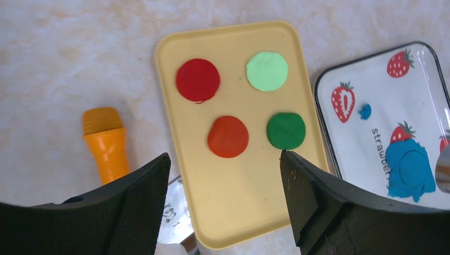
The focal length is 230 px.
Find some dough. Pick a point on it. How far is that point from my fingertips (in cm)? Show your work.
Where the fingertips would meet: pixel (228, 157), depth ≈ 14.9 cm
Dough: pixel (405, 170), depth ≈ 39.9 cm
Ahead = object depth - fingertip depth = 39.9 - 14.9 = 25.0 cm
Right of the fingertips ≈ 31.2 cm
Down from the fingertips ≈ 5.6 cm
Straight-line distance = √(ahead² + right² + down²) = √(25.0² + 31.2² + 5.6²) = 40.4 cm
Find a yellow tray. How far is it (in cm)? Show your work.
Location: (234, 202)
Edges: (222, 27), (267, 233)
Span in pixels = √((267 - 222)² + (233 - 27)²) = 211 px
Physical span ≈ 31.0 cm
Depth = focal length × physical span / span in pixels = 230 × 31.0 / 211 = 33.8 cm
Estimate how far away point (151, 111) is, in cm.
31.7
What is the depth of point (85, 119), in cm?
26.3
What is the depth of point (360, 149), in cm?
38.6
